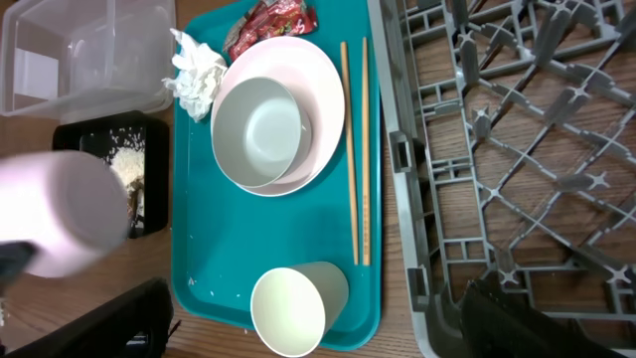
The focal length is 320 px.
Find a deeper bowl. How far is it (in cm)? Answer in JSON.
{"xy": [261, 129], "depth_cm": 39.5}
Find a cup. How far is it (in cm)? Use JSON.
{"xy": [301, 292], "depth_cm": 28.8}
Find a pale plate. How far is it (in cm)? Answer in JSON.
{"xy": [285, 59], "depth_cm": 37.7}
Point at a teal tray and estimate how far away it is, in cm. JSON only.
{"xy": [243, 234], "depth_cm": 41.2}
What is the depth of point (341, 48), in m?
0.35
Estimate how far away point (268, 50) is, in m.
0.38
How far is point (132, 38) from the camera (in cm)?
42.8
